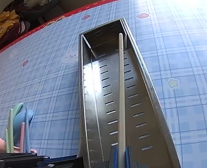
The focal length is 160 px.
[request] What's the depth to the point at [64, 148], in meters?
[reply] Roughly 0.227 m.
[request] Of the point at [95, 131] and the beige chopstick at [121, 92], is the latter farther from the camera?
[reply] No.
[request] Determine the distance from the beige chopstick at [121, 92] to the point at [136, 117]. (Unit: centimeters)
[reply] Looks like 7.2 cm.
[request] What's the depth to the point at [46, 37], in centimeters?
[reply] About 49.1 cm.
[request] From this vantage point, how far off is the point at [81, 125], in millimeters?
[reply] Approximately 188 mm.
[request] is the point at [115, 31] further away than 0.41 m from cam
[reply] No.
